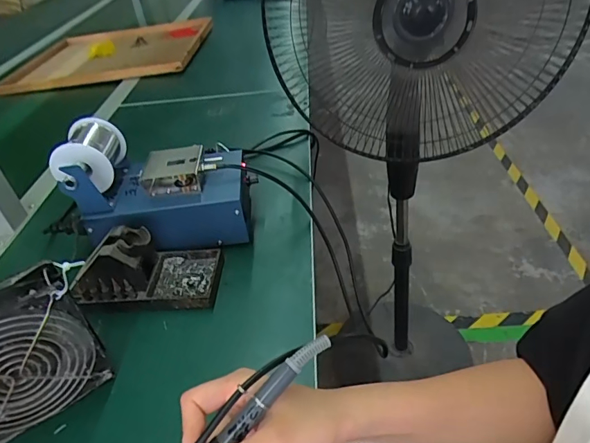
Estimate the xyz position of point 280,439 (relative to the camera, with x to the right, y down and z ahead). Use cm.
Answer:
(-0.9, 13.7, 28.1)

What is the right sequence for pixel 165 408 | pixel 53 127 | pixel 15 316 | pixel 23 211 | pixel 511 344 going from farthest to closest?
1. pixel 511 344
2. pixel 53 127
3. pixel 23 211
4. pixel 165 408
5. pixel 15 316

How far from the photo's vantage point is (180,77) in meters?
1.085

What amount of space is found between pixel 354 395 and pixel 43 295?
242 millimetres

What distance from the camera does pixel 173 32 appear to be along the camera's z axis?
1378 millimetres

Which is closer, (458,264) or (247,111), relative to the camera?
(247,111)

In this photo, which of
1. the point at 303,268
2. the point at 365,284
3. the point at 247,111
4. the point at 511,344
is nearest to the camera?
the point at 303,268

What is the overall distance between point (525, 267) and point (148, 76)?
49.93 inches

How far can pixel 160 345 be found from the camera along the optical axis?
0.432 metres

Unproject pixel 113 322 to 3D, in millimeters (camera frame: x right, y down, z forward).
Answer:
(-184, 102, 451)

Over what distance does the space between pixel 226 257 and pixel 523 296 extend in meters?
1.159

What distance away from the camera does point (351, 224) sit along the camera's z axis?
1.727 m

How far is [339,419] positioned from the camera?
304mm

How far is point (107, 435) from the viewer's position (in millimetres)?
366

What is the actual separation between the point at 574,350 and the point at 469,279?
1213mm

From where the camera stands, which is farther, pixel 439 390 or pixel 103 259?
pixel 103 259

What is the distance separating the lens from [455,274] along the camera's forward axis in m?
1.500

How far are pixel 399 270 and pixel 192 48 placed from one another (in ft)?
2.544

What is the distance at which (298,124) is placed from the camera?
0.804 metres

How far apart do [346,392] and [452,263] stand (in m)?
1.291

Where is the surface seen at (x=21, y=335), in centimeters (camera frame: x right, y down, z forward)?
(-20.5, 8.5, 33.3)

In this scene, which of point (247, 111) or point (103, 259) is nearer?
point (103, 259)

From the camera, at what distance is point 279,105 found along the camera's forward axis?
32.70 inches
